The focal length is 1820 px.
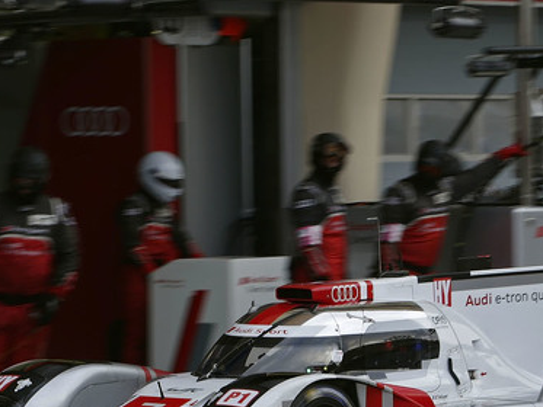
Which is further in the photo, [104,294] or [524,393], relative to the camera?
[104,294]

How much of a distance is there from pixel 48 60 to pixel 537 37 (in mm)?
5088

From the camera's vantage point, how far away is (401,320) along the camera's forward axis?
10005mm

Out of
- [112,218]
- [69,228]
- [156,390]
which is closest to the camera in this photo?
[156,390]

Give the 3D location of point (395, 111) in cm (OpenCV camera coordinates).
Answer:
(117, -88, 1729)

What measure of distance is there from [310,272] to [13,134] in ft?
13.0

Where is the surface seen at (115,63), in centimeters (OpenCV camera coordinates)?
(-136, -123, 1593)

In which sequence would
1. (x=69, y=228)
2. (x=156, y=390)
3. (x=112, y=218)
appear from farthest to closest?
(x=112, y=218), (x=69, y=228), (x=156, y=390)

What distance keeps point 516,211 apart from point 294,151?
10.3ft

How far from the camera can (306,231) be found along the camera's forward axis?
1368 cm

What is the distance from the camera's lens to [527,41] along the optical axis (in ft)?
48.4

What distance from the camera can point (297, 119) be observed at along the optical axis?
1639 cm

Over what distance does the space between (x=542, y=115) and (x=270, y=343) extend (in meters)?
5.70

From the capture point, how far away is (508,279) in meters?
10.9

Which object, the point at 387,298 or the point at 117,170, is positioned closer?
the point at 387,298

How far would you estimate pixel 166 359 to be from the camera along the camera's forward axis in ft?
42.2

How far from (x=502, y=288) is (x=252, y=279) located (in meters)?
2.36

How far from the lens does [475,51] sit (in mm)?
17815

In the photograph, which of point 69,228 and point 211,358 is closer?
point 211,358

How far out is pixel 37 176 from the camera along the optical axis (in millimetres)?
12306

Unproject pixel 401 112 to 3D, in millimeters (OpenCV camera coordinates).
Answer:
(1232, -864, 17338)

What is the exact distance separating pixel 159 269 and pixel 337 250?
162 centimetres

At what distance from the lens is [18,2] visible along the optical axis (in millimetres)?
10727
